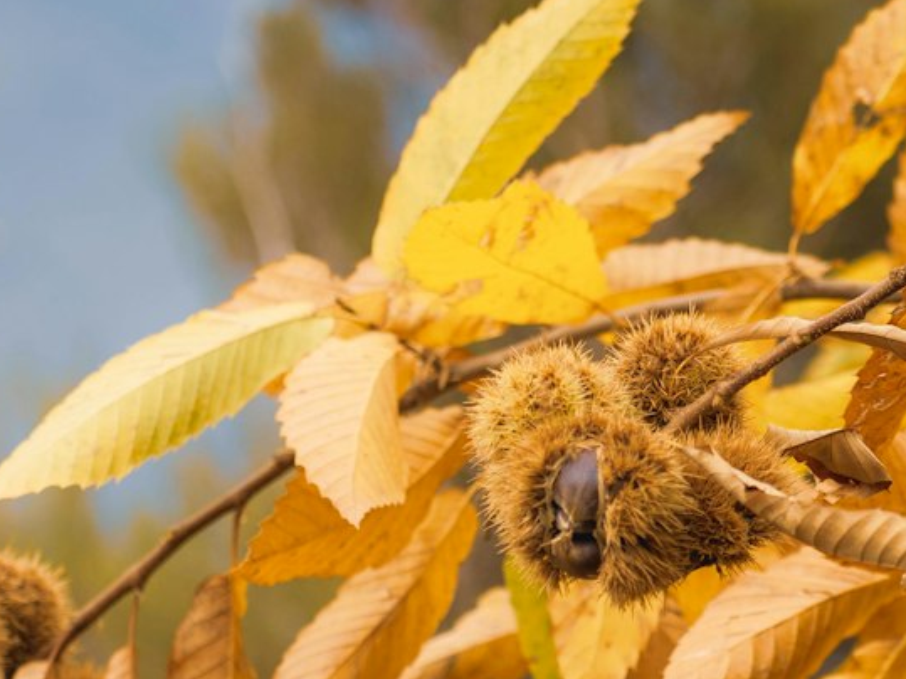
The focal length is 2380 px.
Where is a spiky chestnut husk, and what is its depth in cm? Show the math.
Pixel: (661, 515)
Opposite edges: (622, 419), (686, 575)
Span in the image = √((686 − 622)² + (575 − 419)²) = 169 px
True span ≈ 3.9 cm
Distance = focal length × true span ÷ span in the image = 2380 × 3.9 ÷ 169 = 54.9 cm
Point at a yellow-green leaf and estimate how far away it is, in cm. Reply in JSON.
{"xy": [160, 395], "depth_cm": 62.8}
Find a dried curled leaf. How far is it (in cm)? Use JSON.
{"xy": [879, 535], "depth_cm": 51.0}
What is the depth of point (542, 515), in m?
0.58
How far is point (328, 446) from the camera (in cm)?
59.1
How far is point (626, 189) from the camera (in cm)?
73.4
